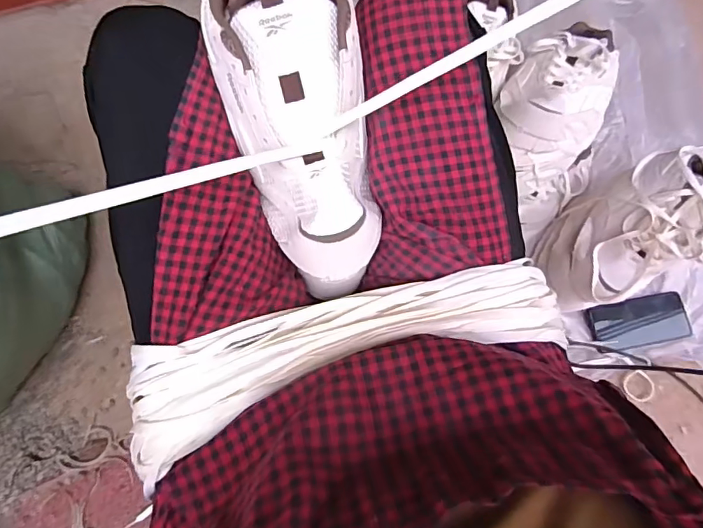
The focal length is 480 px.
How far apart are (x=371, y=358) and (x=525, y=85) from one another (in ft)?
1.874

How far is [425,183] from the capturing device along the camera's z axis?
361 millimetres

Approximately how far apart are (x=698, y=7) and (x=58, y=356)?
1261mm

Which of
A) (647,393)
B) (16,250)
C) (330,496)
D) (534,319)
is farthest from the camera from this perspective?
(647,393)

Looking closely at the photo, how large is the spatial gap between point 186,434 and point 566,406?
0.815 feet

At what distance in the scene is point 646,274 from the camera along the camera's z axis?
0.632 meters

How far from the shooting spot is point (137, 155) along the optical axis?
0.345 m

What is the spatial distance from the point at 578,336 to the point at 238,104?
629 mm

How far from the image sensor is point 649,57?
31.10 inches

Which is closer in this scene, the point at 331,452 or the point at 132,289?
the point at 331,452

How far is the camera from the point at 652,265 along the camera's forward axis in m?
0.626

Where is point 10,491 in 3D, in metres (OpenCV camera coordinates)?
(-0.489, 0.326, 0.690)

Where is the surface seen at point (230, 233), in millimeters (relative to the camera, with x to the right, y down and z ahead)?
(-91, -23, 361)

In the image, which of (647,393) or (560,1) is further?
(647,393)

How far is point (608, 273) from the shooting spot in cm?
65.0

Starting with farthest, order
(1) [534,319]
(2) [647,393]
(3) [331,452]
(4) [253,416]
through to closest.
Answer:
(2) [647,393] > (1) [534,319] > (4) [253,416] > (3) [331,452]

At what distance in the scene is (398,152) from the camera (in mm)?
366

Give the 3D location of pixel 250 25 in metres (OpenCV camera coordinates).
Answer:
(-0.070, -0.166, 0.335)

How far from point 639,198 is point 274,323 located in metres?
0.516

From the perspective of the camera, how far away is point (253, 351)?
352 mm

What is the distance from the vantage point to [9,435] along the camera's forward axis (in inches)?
28.28

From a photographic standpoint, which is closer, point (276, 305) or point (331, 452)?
point (331, 452)

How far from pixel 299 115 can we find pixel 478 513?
0.887ft
